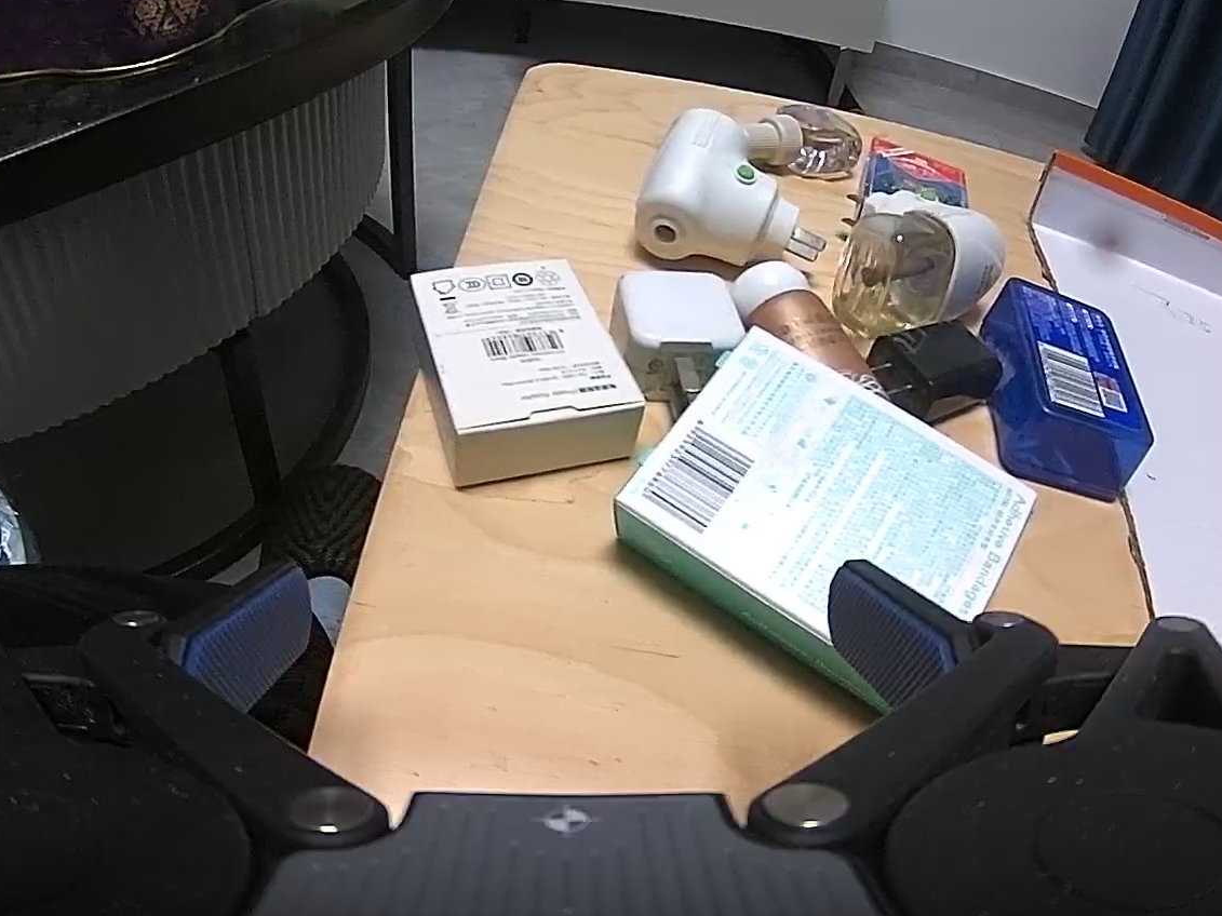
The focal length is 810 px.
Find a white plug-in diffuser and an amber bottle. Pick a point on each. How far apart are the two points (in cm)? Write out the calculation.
White plug-in diffuser: pixel (706, 188), depth ≈ 31.1 cm
Amber bottle: pixel (911, 264), depth ≈ 30.0 cm
Gap across the image ≈ 8.7 cm
Depth gap = 31.1 - 30.0 = 1.1 cm
Distance = √(gap across the image² + depth gap²) = √(8.7² + 1.1²) = 8.8 cm
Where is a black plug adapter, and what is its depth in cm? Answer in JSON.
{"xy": [938, 366], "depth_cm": 27.8}
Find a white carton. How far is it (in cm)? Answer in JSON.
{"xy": [522, 366], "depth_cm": 24.4}
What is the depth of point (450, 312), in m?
0.26
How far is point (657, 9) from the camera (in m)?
1.20
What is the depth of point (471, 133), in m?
1.19
